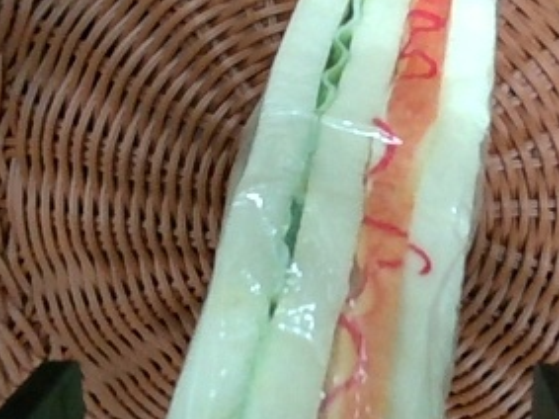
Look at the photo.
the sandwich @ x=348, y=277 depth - 14.5 cm
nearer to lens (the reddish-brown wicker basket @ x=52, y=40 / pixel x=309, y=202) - pixel x=309, y=202
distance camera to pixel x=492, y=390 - 24.2 cm
